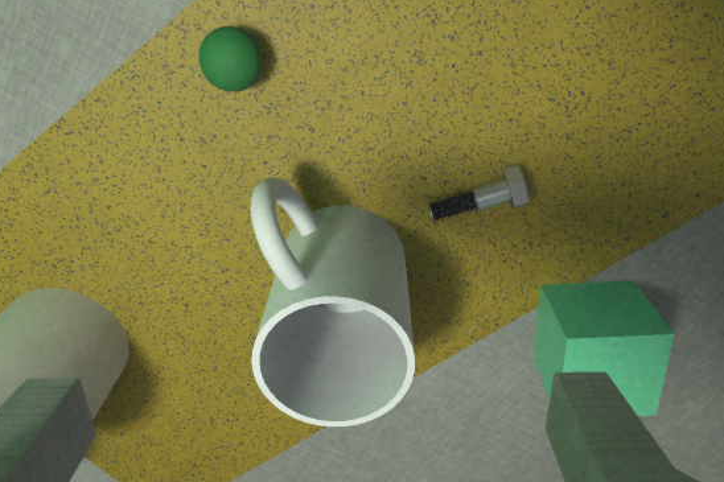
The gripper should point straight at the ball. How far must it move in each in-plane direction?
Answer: 4.8 cm to the left / 3.5 cm up
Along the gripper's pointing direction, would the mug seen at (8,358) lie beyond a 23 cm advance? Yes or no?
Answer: no
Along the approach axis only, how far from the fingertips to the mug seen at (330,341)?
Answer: 16.7 cm
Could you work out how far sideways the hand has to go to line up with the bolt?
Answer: 6.3 cm to the right
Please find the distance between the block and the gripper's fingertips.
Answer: 20.9 cm
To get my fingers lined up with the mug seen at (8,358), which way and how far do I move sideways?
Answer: 15.6 cm to the left
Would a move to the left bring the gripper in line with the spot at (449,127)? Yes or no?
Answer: no
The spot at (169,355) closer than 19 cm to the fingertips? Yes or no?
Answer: no
